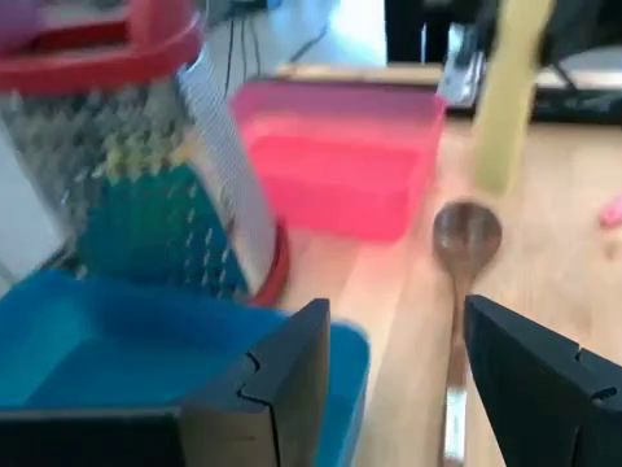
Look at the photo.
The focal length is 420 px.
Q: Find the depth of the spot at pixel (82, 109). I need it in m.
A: ~0.231 m
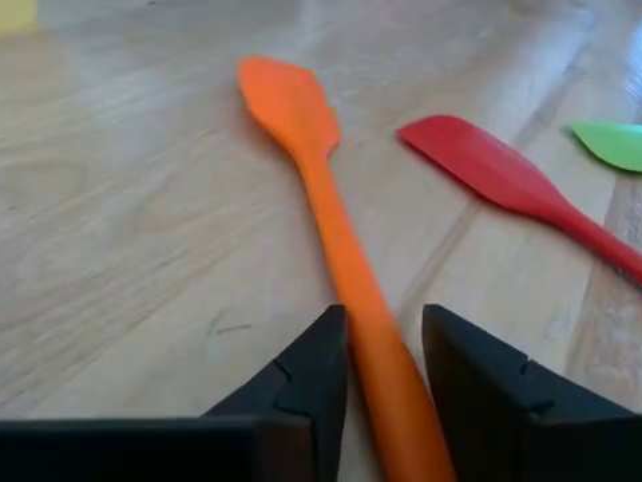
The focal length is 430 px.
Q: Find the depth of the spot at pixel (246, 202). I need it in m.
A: ~0.148 m
